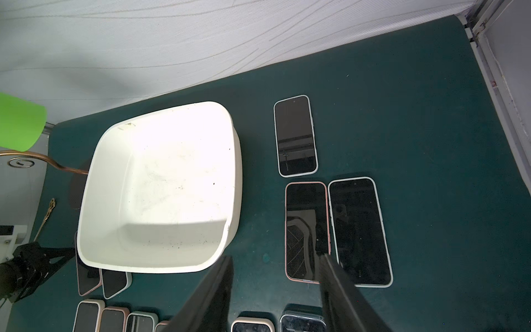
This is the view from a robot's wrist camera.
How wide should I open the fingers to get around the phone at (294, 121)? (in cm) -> approximately 7.6 cm
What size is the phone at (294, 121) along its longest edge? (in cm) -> approximately 15.9 cm
